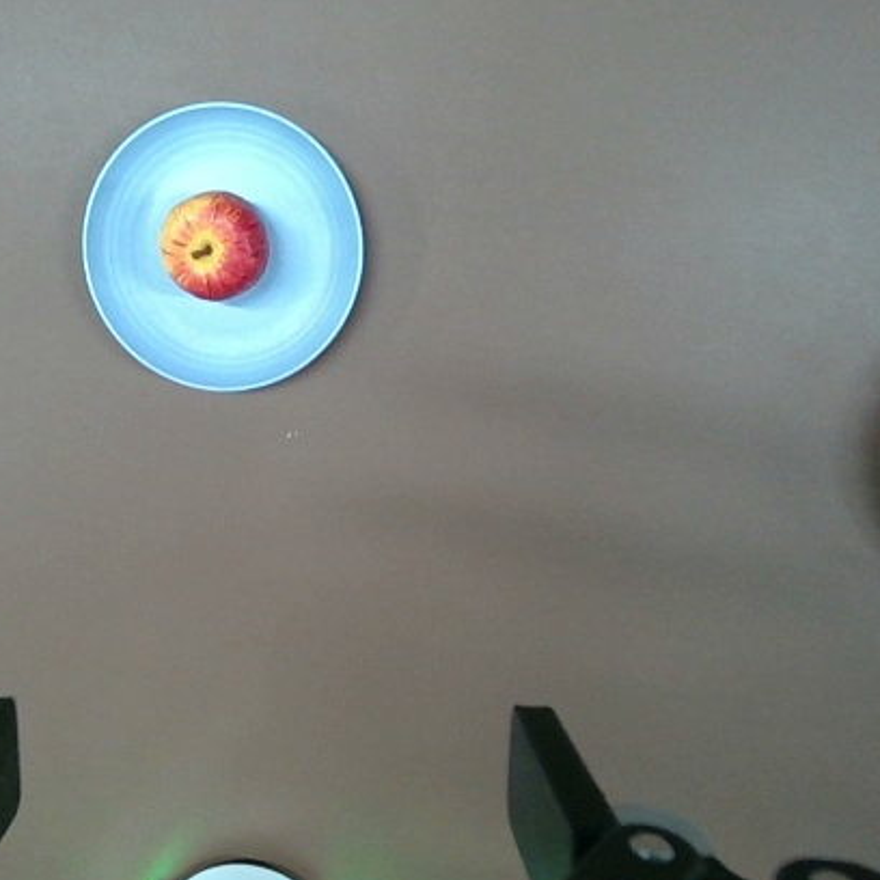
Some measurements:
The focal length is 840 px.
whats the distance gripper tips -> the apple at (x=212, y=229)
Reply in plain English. The distance separating the apple at (x=212, y=229) from the fingertips is 44.1 centimeters.
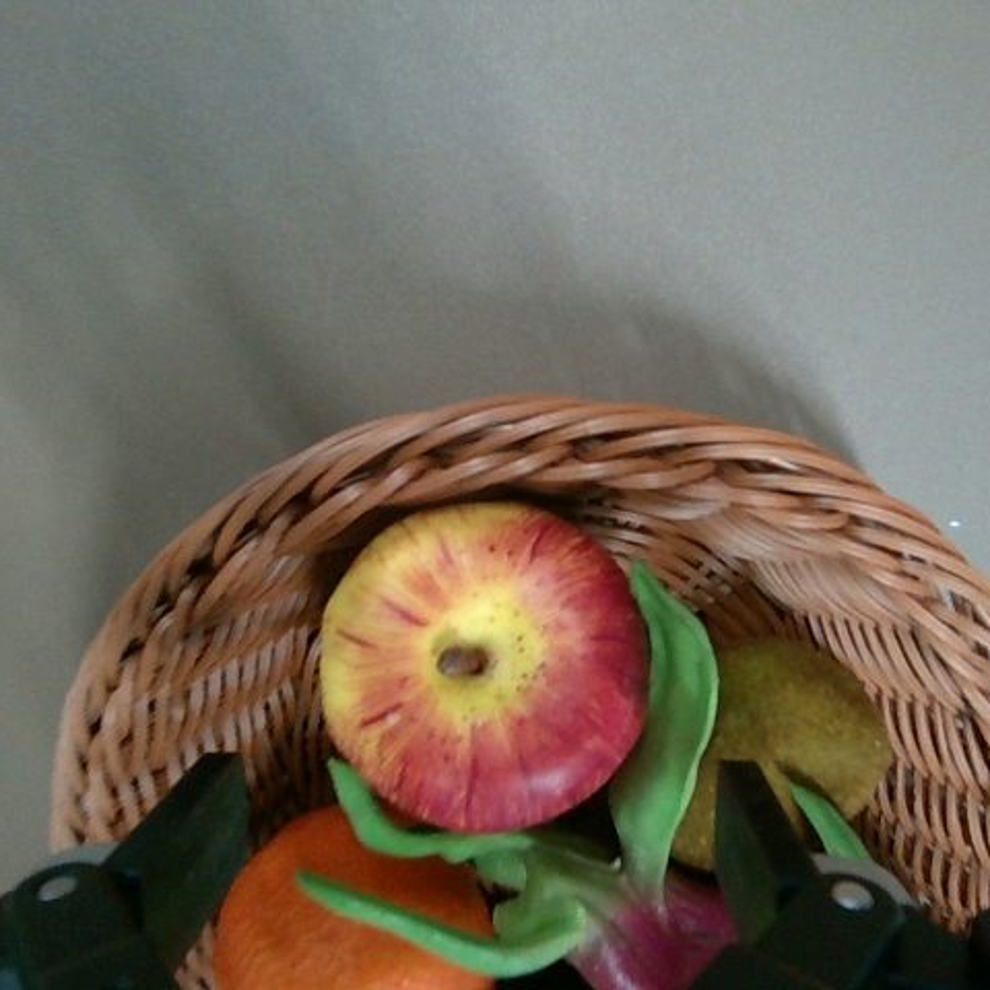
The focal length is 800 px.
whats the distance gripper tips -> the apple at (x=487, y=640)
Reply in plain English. The distance separating the apple at (x=487, y=640) from the fingertips is 3.6 centimeters.
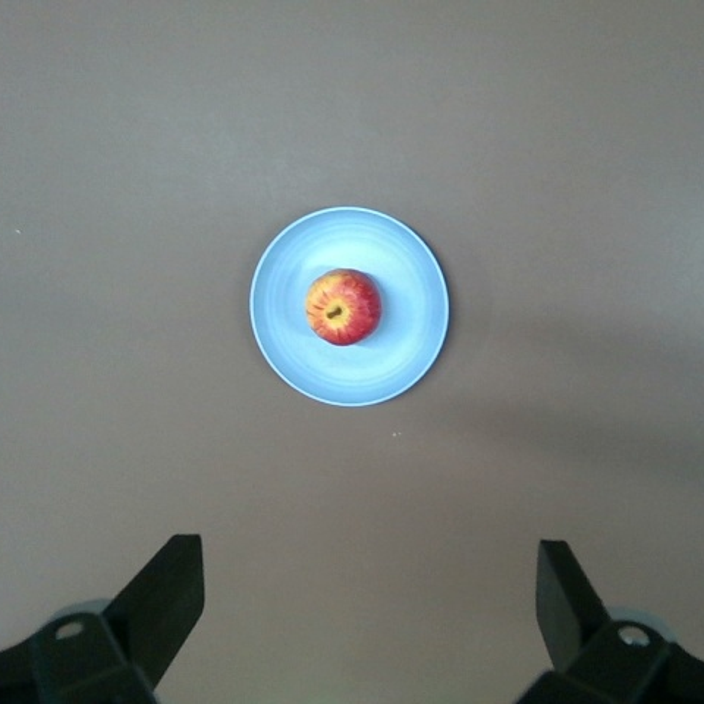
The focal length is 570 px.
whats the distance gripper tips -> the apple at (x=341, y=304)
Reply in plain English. The distance separating the apple at (x=341, y=304) from the fingertips is 38.8 centimeters.
